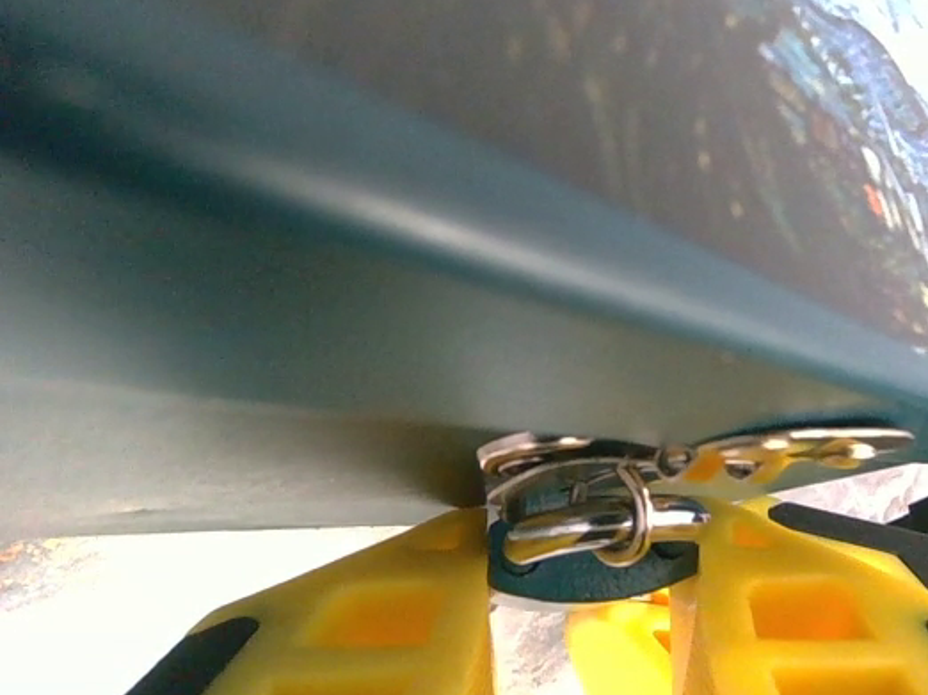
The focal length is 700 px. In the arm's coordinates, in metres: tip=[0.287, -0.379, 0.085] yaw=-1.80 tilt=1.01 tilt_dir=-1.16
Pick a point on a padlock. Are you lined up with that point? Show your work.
Padlock: at (573, 571)
Spot straight below the gripper: (579, 543)
Error right in the picture ≈ -0.010 m
Error up in the picture ≈ 0.001 m
Picture right, in the arm's axes = (cos(yaw), sin(yaw)) = (cos(-1.80), sin(-1.80)) = (-0.227, -0.974)
Picture up, in the arm's axes = (-sin(yaw), cos(yaw)) = (0.974, -0.227)
Move = error right × picture right + error up × picture up = -0.010 × (-0.227, -0.974) + 0.001 × (0.974, -0.227) = (0.003, 0.010) m
Target = tip + move = (0.287, -0.379) + (0.003, 0.010) = (0.290, -0.369) m
Length of the move = √(0.003² + 0.010²) = 0.010 m
Lined up (within 0.02 m)? 0.010 < 0.02, so yes
